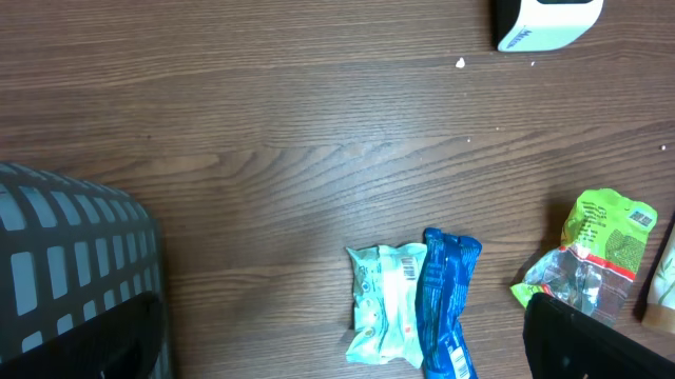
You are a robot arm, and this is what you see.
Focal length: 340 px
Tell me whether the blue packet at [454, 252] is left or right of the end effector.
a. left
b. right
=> b
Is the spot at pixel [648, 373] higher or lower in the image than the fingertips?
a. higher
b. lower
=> b
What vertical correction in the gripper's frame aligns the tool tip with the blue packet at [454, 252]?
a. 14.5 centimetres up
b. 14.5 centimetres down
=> b
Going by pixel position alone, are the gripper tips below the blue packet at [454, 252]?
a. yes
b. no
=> a
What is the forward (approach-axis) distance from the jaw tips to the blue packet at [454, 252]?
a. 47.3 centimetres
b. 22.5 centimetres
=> b
